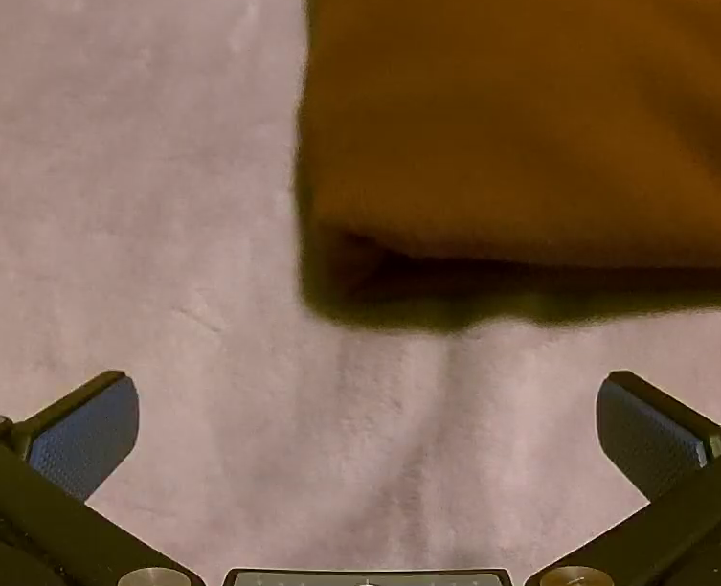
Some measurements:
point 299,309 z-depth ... 25.2 cm
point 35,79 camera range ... 28.6 cm
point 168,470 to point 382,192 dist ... 11.3 cm
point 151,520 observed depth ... 21.0 cm
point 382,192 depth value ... 23.1 cm
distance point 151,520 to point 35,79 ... 19.8 cm
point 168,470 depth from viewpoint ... 21.9 cm
